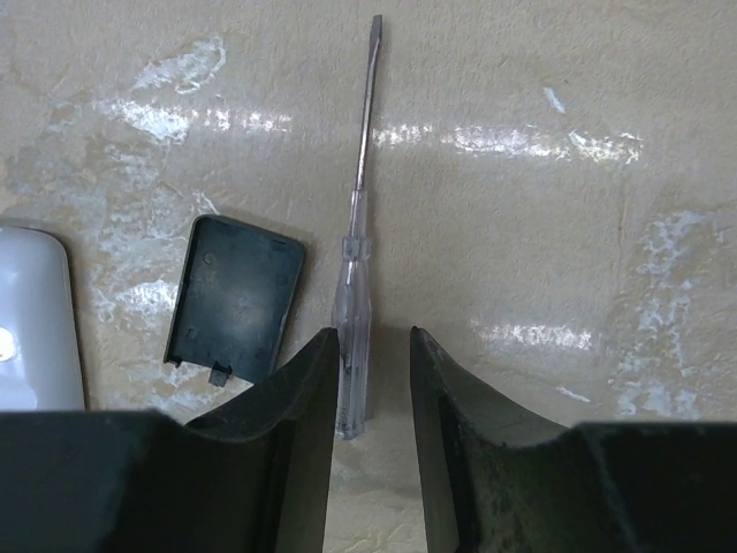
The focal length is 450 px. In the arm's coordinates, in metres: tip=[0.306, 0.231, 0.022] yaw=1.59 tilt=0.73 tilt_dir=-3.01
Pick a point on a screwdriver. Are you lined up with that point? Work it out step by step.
Screwdriver: at (351, 308)
Going straight down, the gripper lands at: (376, 330)
Gap right in the picture ≈ -0.008 m
Gap up in the picture ≈ 0.008 m
Picture right, in the arm's axes = (cos(yaw), sin(yaw)) = (cos(1.59), sin(1.59)) = (-0.019, 1.000)
Picture up, in the arm's axes = (-sin(yaw), cos(yaw)) = (-1.000, -0.019)
Move = gap right × picture right + gap up × picture up = -0.008 × (-0.019, 1.000) + 0.008 × (-1.000, -0.019) = (-0.008, -0.008) m
Goal = tip + move = (0.306, 0.231) + (-0.008, -0.008) = (0.298, 0.223) m
Distance to move = √((-0.008)² + (-0.008)²) = 0.011 m
Lined up (within 0.02 m)? 0.011 < 0.02, so yes
